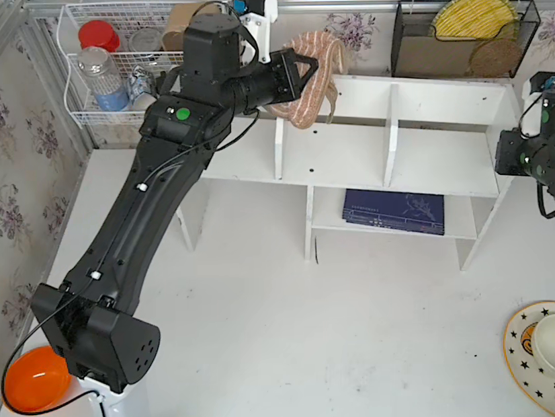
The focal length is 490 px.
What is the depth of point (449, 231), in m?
0.92
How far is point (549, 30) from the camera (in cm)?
105.2
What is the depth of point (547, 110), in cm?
60.0
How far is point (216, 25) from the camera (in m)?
0.55
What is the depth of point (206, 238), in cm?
106.0
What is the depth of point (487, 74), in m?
1.03
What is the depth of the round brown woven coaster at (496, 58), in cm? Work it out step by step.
Opposite edges: (469, 58), (522, 58)
Actual span ≈ 10.6 cm
Span in pixels = 522 − 469 = 53 px
Depth = focal length × actual span / span in pixels = 490 × 10.6 / 53 = 98.0 cm
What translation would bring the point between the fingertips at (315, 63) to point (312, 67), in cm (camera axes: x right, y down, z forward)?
-0.4, 0.9, -1.3
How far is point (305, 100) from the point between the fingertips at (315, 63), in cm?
6.3
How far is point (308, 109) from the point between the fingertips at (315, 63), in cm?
7.3
